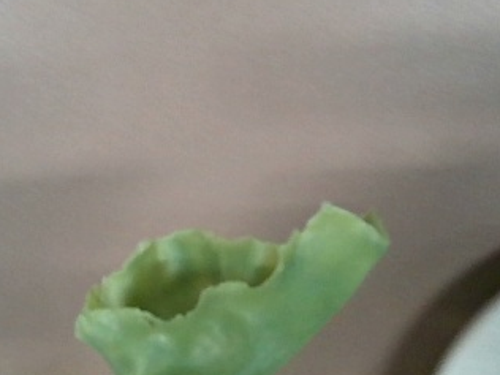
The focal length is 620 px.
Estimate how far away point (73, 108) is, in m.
0.243
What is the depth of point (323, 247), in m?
0.127
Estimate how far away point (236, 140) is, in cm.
24.7
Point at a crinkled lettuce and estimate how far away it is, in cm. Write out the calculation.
Position in the image: (201, 317)
Edge pixels: (162, 238), (278, 368)
Span in pixels = √((278 - 162)² + (368 - 238)²) = 174 px
Real span ≈ 3.8 cm
Distance from the camera = focal length · real span / span in pixels = 620 · 3.8 / 174 = 13.5 cm
